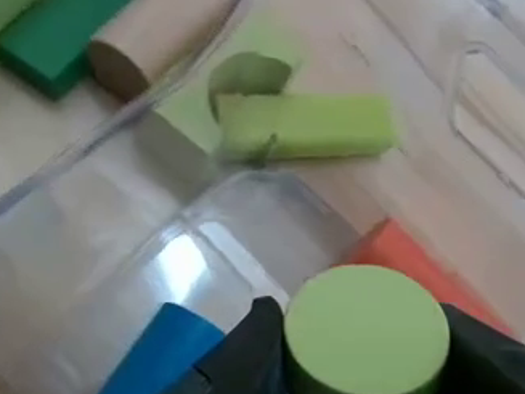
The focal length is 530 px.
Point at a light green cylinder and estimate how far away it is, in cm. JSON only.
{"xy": [365, 320], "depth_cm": 9.3}
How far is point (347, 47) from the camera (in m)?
0.248
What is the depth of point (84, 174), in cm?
18.9
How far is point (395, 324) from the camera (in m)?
0.093
